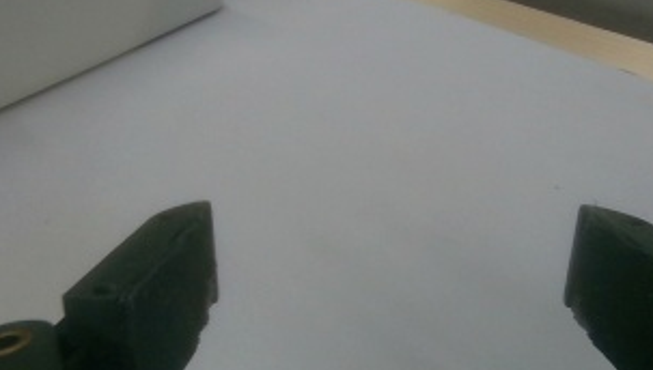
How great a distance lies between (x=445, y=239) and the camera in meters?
0.248

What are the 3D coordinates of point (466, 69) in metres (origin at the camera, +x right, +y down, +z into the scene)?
(0.109, -0.089, 0.360)

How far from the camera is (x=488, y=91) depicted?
0.337m

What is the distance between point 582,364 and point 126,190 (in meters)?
0.263

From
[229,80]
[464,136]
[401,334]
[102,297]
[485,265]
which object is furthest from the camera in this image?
[229,80]

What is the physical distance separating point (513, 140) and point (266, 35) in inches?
9.12

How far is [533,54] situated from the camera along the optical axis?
36.8cm

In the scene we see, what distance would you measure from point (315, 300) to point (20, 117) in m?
0.270

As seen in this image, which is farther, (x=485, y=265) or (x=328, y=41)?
(x=328, y=41)

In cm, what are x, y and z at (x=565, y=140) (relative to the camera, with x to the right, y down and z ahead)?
(15.5, -2.9, 29.5)

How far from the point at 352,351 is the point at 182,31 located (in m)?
0.335

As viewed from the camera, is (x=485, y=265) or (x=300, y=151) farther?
(x=300, y=151)

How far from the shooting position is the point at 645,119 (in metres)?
0.306

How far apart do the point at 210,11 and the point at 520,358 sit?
39.0 centimetres

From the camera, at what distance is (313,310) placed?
0.224 meters

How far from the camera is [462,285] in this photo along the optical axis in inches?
8.94

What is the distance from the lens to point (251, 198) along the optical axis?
10.99 inches

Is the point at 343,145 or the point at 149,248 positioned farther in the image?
the point at 343,145

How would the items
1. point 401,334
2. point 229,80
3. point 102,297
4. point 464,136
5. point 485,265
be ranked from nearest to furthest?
point 102,297, point 401,334, point 485,265, point 464,136, point 229,80

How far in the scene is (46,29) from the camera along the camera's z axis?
0.347 metres

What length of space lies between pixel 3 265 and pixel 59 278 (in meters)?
0.036

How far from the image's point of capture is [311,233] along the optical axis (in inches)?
10.15

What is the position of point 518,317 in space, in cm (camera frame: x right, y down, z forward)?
(9.0, 6.2, 21.3)
